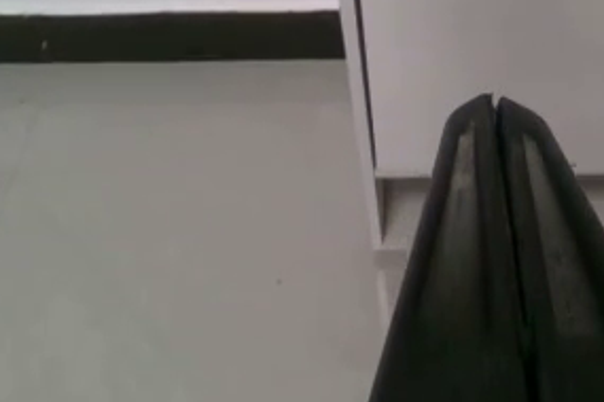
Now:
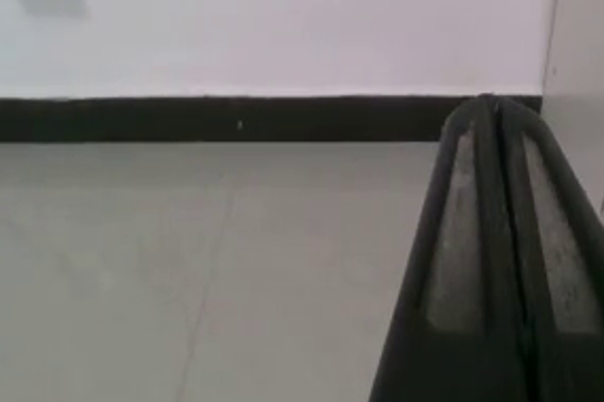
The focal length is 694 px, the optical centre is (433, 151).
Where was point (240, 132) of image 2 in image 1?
[34, 53]
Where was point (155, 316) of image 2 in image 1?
out of view
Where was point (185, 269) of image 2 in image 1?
out of view
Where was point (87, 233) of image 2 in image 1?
out of view
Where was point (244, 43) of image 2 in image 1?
out of view
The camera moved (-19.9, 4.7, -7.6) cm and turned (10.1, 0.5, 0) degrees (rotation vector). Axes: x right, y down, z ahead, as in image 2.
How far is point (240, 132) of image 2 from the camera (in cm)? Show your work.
Match in image 1: (34, 53)
Lens distortion: small
Without the rotation = (34, 53) rotated by (-10.1, -0.5, 0) degrees = (30, 176)
Disparity in x = 30 - 240 = -210 px
Pixels from centre = 30 - 433 = -403 px
Depth = (focal length × move right - pixels from centre × move ahead) / disparity = (694 × (-19.9) - (-403) × (-7.6)) / (-210) = (-13810.6 - 3062.8) / (-210) = -16873.4 / (-210) = 80.3 cm
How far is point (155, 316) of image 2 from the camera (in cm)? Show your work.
Match in image 1: out of view, so can't triangulate
Depth by eye ≈ 65.7 cm
